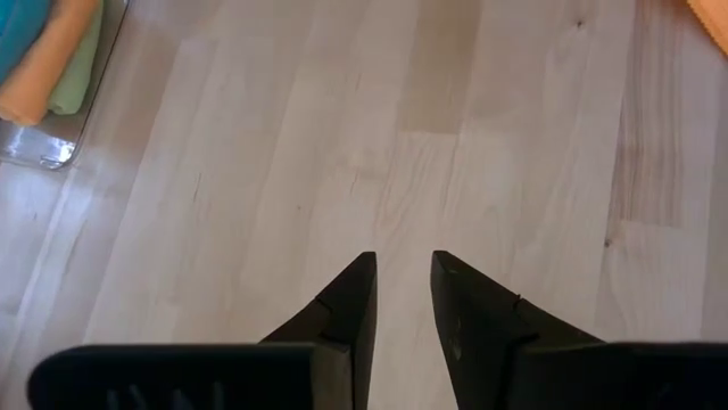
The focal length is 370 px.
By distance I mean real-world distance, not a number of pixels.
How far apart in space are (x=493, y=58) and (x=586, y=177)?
0.337 feet

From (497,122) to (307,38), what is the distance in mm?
176

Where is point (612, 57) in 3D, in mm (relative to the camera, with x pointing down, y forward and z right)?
(-96, 232, 157)

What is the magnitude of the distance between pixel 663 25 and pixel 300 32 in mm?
260

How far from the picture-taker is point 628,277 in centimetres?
20.5

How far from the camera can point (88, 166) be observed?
364 millimetres

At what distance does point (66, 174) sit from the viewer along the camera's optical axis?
0.372 meters

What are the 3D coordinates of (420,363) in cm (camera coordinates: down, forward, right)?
(9.7, 23.0, 3.3)

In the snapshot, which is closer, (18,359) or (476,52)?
(476,52)

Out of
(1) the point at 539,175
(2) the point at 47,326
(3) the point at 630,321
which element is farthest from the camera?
(2) the point at 47,326

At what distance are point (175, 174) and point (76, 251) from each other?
0.128 metres

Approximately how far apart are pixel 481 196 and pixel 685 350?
211 millimetres

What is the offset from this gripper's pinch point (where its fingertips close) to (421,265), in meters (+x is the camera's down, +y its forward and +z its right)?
(0.019, 0.133, 0.026)

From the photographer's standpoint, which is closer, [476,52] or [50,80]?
[476,52]

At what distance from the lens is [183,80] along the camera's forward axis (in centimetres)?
34.7

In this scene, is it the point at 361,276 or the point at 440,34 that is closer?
the point at 361,276

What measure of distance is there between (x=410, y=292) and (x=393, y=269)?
1.9 cm

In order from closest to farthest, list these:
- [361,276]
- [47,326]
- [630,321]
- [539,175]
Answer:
[361,276] → [630,321] → [539,175] → [47,326]

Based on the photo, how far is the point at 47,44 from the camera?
33.6cm

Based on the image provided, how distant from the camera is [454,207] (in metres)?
0.244

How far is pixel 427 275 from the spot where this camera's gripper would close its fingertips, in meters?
0.136

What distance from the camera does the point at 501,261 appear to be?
228mm

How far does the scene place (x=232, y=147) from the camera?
1.023 ft

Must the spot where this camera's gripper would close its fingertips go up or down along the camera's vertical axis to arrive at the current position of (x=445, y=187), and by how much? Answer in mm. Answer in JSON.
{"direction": "up", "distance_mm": 33}

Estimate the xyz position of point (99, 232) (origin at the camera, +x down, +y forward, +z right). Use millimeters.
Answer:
(23, 340, -250)

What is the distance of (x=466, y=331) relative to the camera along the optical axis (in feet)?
0.247

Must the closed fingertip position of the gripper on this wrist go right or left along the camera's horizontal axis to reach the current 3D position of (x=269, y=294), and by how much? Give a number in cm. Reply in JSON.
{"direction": "left", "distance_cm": 8.3}
